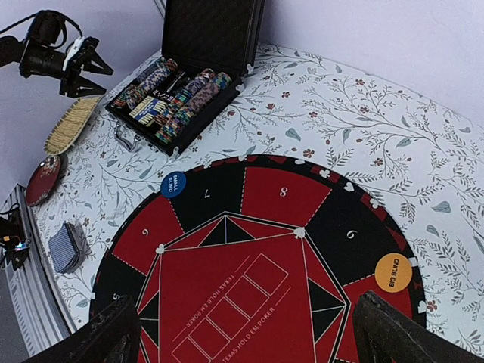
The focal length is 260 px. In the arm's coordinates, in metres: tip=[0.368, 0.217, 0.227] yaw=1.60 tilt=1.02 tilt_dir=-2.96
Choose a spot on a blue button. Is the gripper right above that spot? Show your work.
Blue button: pixel (174, 184)
Where the gripper would land: (292, 318)
Offset right in the picture: about -0.173 m
Offset up in the picture: about 0.211 m
Picture right, in the arm's axes = (cos(yaw), sin(yaw)) = (cos(1.60), sin(1.60)) = (-0.029, 1.000)
Picture up, in the arm's axes = (-sin(yaw), cos(yaw)) = (-1.000, -0.029)
Move = offset right * picture right + offset up * picture up = -0.173 * (-0.029, 1.000) + 0.211 * (-1.000, -0.029) = (-0.206, -0.179) m
New position = tip + move = (0.368, 0.217) + (-0.206, -0.179) = (0.162, 0.038) m
Distance to move = sqrt((-0.206)^2 + (-0.179)^2) = 0.273 m
Lined up (within 0.02 m)? 0.273 >= 0.02, so no
